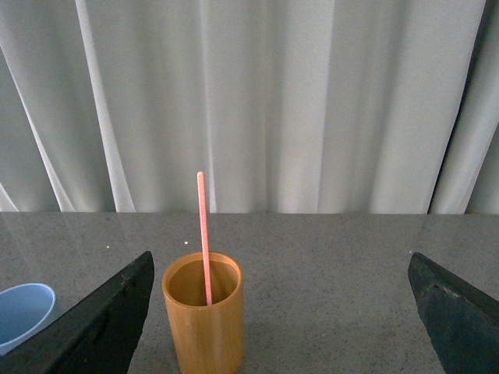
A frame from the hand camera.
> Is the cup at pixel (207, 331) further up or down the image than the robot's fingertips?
down
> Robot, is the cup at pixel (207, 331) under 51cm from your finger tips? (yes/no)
yes
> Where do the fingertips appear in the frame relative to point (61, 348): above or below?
above
